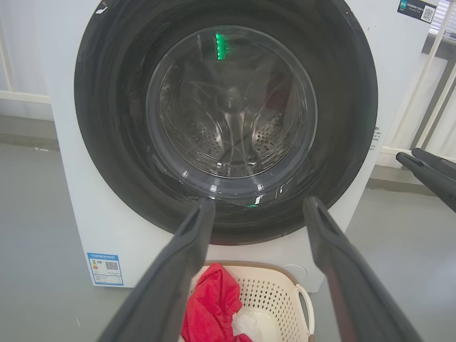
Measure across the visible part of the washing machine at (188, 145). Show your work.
Physical size ≈ 57.3 cm
Endpoints: (60, 145), (381, 145)
Apparent size = 381 − 60 = 321 px
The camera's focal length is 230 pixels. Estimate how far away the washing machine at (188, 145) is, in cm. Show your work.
Depth = focal length × physical size / apparent size = 230 × 57.3 / 321 = 41.1 cm
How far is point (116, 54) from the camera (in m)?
0.312
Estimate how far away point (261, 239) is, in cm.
46.2
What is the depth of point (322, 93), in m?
0.376
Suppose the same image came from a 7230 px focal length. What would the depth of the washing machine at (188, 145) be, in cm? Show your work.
Depth = focal length × physical size / apparent size = 7230 × 57.3 / 321 = 1290.6 cm
